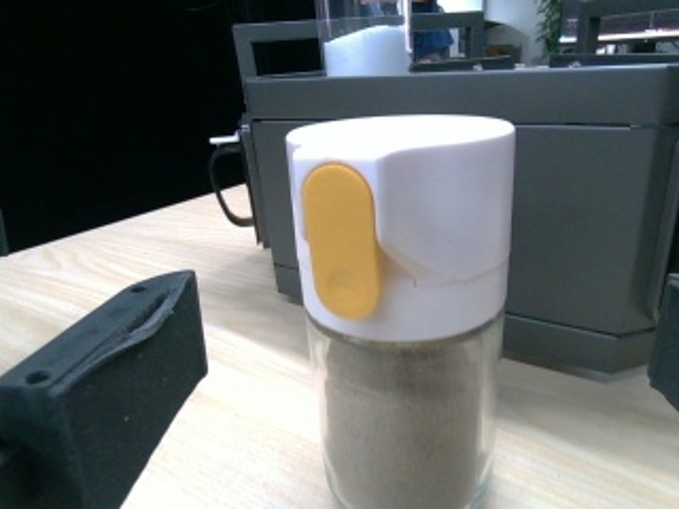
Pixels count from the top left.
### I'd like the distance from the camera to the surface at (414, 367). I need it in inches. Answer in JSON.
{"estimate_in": 4.8}

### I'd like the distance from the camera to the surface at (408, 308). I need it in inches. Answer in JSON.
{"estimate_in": 4.4}

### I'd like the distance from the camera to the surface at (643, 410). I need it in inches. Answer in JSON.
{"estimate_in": 7.7}

